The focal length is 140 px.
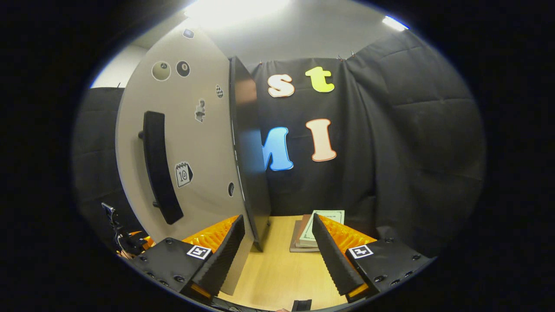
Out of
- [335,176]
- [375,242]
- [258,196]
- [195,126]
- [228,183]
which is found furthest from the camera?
[335,176]

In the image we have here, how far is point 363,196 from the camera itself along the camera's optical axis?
715 mm

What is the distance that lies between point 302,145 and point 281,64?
2.319 ft

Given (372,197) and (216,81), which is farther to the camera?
(372,197)

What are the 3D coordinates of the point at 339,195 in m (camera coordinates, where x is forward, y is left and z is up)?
(0.779, -0.382, -0.259)

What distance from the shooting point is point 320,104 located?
2.508 feet

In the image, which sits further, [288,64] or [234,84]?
[288,64]

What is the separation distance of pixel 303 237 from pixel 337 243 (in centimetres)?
47.5

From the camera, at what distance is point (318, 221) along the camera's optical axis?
123 millimetres

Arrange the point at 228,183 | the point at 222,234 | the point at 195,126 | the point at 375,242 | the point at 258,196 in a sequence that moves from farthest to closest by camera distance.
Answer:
the point at 258,196, the point at 228,183, the point at 195,126, the point at 222,234, the point at 375,242

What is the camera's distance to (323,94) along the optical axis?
0.755 metres

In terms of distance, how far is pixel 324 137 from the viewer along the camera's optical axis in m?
0.773

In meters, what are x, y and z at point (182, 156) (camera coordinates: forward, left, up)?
(0.192, 0.162, 0.005)

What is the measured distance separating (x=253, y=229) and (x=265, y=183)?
0.283 m

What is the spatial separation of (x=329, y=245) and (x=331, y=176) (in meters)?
0.752

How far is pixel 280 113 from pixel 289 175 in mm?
432

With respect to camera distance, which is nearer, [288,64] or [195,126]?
[195,126]

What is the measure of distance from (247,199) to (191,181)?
0.231 m

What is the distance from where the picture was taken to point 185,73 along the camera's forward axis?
0.170 m

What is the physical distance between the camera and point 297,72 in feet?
2.557

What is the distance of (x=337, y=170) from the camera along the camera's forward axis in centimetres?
77.0

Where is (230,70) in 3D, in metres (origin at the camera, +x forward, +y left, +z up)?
(0.358, 0.163, 0.344)

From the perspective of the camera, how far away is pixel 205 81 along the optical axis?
0.244 metres
